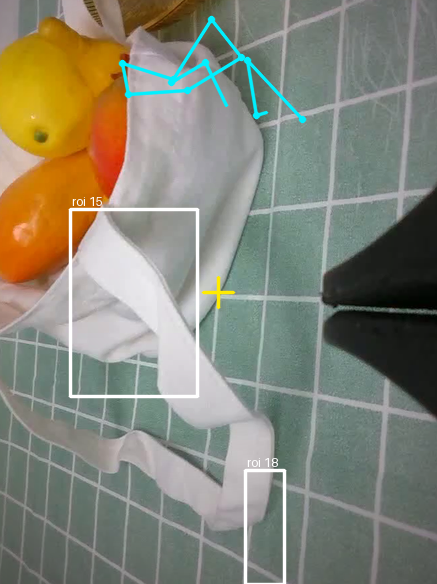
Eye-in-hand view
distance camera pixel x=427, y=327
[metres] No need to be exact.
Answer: 0.08
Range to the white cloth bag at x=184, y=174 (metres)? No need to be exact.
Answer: 0.28
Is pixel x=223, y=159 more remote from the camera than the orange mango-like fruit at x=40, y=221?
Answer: nope
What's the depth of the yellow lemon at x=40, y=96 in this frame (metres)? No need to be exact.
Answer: 0.33
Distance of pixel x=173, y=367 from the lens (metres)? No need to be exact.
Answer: 0.23
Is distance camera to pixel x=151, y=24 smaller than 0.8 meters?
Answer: yep
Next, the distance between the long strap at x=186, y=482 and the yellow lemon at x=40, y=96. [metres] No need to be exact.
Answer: 0.23
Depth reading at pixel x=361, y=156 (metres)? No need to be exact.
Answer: 0.28
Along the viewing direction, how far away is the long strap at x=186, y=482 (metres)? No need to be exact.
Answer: 0.35
